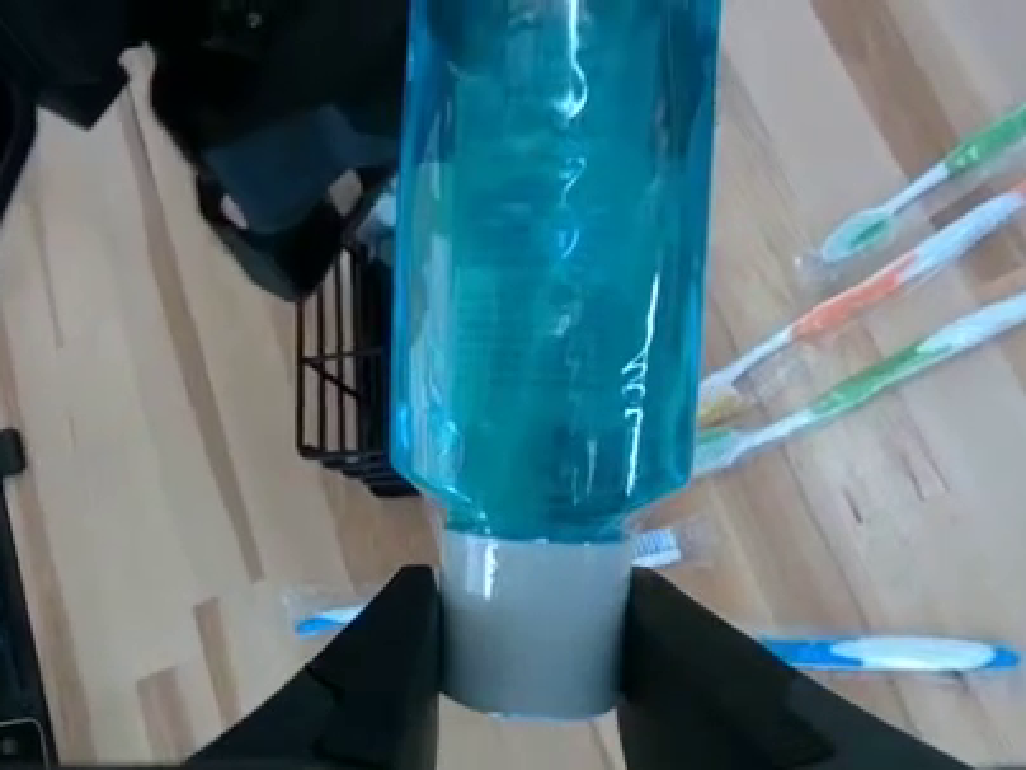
Does the width of the white cap at (529, 623) exceed 0.79 cm? Return a boolean.
Answer: true
What's the distance to the rack at (349, 382) from the camera position, in centimeters? Number only.
Answer: 42.4
